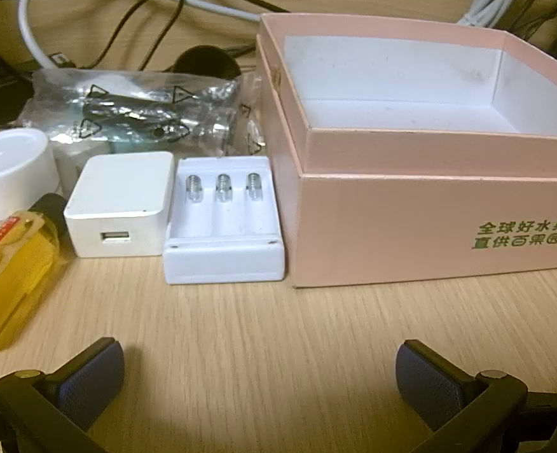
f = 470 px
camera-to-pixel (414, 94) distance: 0.34 metres
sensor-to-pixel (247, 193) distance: 0.22 metres
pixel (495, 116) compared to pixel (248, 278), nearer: pixel (248, 278)
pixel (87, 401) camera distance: 0.11 metres
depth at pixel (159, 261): 0.20 metres
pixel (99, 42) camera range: 0.37 metres
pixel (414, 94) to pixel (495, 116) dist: 0.07 metres
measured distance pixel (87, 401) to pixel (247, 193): 0.13 metres
